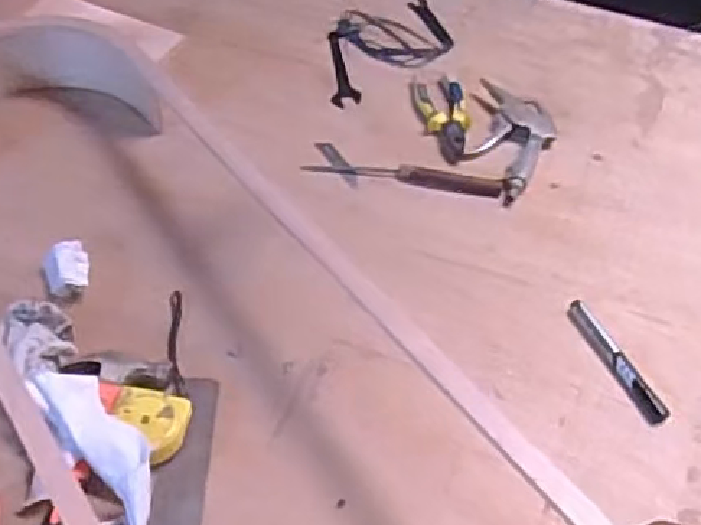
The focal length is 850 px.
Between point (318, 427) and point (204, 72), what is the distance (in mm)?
524

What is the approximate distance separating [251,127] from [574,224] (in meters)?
0.393

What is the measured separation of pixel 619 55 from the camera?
1.087 metres

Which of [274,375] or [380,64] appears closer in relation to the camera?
[274,375]

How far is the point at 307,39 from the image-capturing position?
112.8 centimetres

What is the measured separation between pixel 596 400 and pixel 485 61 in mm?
485

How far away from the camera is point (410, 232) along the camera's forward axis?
35.60 inches

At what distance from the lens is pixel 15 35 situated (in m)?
0.986

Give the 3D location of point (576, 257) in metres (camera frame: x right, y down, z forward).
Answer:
(0.238, -0.005, 0.908)

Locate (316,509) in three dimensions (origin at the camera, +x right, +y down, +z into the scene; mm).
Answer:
(-29, 211, 727)

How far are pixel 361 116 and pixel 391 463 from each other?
17.97 inches

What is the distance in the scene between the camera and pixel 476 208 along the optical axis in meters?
0.940

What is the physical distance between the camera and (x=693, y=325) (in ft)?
2.819

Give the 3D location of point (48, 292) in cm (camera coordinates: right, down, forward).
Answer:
(-30.3, 3.0, 84.8)

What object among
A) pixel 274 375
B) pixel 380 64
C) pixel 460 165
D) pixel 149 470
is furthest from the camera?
pixel 380 64

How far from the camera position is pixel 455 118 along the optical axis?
40.03 inches

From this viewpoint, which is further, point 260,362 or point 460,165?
point 460,165

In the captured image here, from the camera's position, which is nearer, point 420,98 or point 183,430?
point 183,430

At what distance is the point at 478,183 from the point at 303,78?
10.83 inches

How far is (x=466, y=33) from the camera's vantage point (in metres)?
1.131

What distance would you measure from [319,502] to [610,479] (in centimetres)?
25.7

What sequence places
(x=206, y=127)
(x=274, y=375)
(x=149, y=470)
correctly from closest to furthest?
1. (x=149, y=470)
2. (x=274, y=375)
3. (x=206, y=127)

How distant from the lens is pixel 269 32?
1145 mm
